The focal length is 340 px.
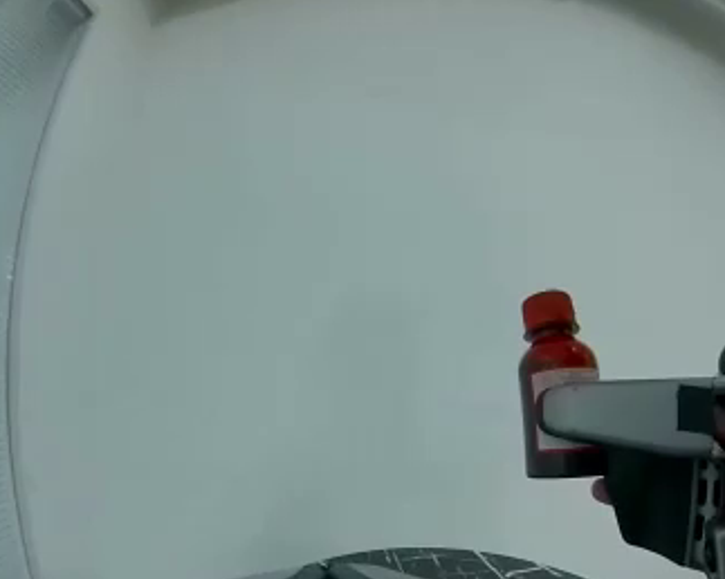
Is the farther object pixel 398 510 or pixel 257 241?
pixel 257 241

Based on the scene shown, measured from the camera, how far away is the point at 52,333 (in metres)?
0.666

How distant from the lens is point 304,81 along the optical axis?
3.439 ft

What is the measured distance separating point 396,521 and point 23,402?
101.4 cm

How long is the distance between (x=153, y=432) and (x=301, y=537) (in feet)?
1.481

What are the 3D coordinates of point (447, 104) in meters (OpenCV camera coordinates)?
(0.258, -0.569, 1.026)

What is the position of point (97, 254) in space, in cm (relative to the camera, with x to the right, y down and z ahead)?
(-71.0, -13.6, 79.4)

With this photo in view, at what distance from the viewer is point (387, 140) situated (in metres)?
0.982

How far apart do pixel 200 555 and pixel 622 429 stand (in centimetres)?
90.2

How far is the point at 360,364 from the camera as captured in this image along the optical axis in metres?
0.805

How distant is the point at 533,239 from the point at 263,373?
798mm

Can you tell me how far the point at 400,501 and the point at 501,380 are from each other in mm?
401

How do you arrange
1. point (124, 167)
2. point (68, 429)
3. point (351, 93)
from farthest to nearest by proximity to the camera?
1. point (351, 93)
2. point (124, 167)
3. point (68, 429)

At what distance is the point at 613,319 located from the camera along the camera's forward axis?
867 mm

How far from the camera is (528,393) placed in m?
0.161

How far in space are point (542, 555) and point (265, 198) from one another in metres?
1.212

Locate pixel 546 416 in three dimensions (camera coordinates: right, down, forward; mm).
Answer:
(86, 54, 139)

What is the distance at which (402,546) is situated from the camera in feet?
2.206

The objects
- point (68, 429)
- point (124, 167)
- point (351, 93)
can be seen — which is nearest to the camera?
point (68, 429)

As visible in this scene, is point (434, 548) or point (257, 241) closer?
point (434, 548)

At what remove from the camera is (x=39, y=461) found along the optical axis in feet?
1.811

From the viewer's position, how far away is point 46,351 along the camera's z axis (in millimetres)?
648

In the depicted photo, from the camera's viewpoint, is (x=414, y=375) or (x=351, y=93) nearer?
(x=414, y=375)
